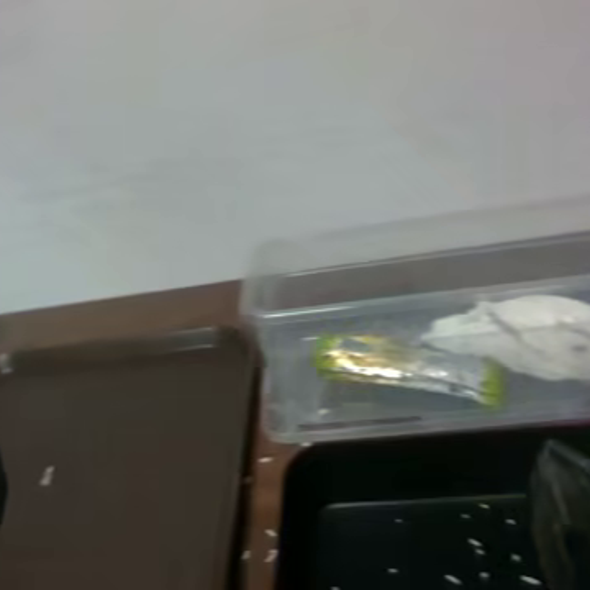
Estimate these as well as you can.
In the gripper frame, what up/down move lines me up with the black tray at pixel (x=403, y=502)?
16.9cm down.
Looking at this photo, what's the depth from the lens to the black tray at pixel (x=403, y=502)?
31.0cm.
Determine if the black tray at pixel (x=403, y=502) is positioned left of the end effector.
No.
